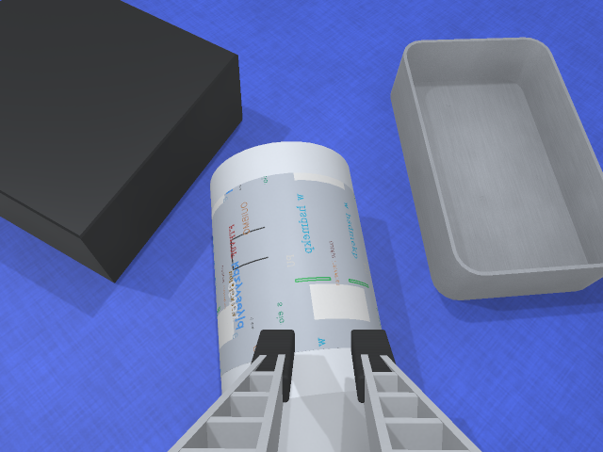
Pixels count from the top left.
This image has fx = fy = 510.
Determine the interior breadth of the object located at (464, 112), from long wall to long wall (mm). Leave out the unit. 80
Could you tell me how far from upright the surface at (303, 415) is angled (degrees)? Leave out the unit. 55
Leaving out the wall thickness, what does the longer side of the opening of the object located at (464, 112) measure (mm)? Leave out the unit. 134
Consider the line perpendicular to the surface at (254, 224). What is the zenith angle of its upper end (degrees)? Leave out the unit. 25
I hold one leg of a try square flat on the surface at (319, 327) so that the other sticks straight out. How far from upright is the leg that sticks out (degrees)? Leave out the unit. 7
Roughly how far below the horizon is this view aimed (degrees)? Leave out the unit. 63
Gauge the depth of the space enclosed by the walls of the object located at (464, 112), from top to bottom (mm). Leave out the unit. 31
